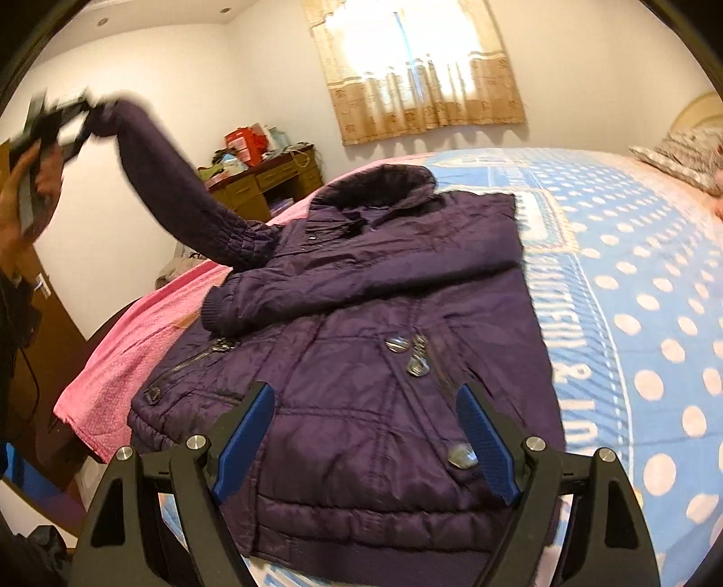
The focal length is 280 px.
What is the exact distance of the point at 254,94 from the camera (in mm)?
1930

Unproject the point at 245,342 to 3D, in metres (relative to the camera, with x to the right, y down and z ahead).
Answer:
(-0.127, 0.034, 0.277)

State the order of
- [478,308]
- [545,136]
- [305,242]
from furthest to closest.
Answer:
1. [545,136]
2. [305,242]
3. [478,308]

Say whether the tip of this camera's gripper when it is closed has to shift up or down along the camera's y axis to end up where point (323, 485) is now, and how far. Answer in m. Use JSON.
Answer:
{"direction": "down", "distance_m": 0.063}

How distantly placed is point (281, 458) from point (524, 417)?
152 mm

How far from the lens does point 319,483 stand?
13.6 centimetres

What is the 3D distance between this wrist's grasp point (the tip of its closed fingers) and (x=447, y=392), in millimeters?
67

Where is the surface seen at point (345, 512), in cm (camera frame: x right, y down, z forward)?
(-1.0, 10.9, 12.1)

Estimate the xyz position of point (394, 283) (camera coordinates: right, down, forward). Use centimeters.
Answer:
(2.9, -2.6, 26.6)

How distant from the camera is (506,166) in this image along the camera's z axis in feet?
2.128

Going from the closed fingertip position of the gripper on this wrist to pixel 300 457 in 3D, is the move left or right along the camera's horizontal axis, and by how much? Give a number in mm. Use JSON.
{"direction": "left", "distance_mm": 40}

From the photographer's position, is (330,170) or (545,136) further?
(330,170)

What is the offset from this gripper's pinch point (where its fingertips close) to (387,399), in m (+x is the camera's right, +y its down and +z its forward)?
(0.014, 0.022, 0.045)

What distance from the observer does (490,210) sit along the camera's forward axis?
33.4 centimetres

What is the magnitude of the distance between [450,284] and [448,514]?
0.205m

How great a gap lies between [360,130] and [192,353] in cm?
222.1

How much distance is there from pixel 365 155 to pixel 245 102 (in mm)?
1316

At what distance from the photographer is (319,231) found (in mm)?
462

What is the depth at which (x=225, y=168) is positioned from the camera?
1.592m

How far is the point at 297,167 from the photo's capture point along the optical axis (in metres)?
2.001

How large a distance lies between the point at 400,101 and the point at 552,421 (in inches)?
88.76

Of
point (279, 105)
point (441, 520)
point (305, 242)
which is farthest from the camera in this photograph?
point (279, 105)

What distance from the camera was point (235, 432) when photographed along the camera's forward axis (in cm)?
7.3

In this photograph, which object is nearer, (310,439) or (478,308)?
(310,439)

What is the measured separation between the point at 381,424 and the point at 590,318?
0.624 feet

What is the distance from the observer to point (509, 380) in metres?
0.161
